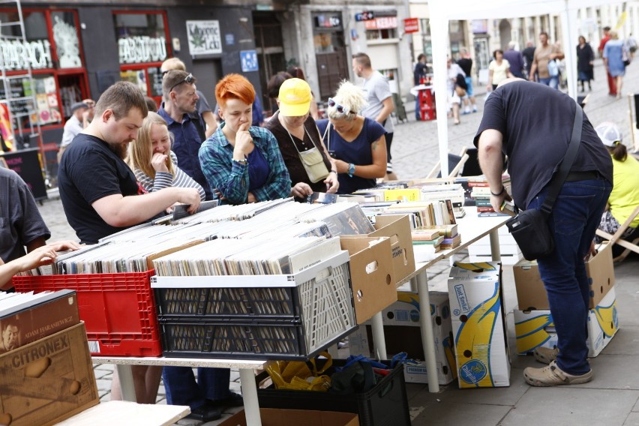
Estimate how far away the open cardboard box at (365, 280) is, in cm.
320.1
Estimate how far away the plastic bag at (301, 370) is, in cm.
370.1
